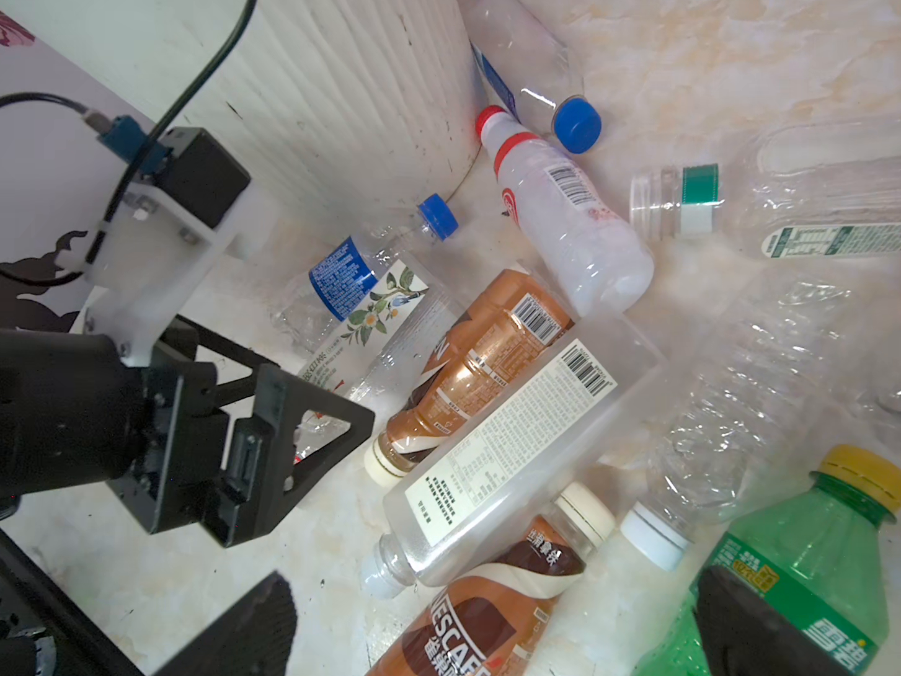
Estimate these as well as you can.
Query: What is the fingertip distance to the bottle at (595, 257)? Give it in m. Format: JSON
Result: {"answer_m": 0.186}
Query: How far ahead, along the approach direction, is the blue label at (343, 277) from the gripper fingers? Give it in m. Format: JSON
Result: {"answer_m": 0.234}
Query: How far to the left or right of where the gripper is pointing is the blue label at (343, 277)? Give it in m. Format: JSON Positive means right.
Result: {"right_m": -0.105}
